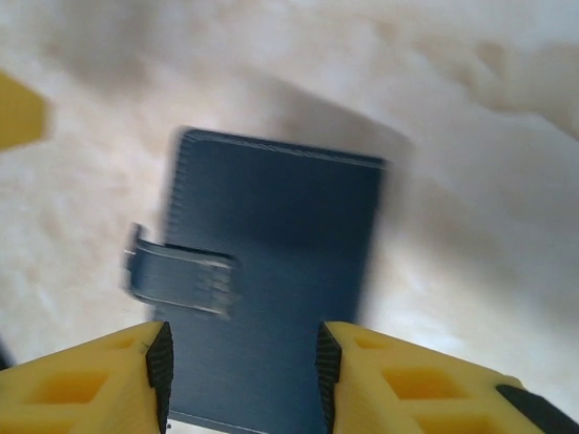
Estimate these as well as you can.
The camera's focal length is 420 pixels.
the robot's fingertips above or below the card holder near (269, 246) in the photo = below
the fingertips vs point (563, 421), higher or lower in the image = higher
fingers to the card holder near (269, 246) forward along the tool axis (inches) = 1.8
